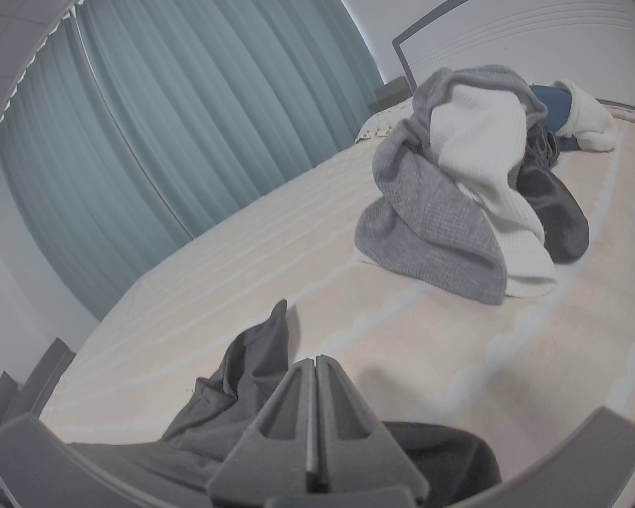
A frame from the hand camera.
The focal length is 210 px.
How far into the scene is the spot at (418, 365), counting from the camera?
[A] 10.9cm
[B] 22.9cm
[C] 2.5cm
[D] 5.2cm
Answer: A
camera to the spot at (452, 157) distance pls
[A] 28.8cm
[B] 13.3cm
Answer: B
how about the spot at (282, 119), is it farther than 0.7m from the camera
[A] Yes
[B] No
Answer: A
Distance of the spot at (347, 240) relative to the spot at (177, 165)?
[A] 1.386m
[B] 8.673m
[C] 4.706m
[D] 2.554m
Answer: A
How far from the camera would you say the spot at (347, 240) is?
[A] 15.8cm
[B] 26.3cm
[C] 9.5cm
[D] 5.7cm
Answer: B
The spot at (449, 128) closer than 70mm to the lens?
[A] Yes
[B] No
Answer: B
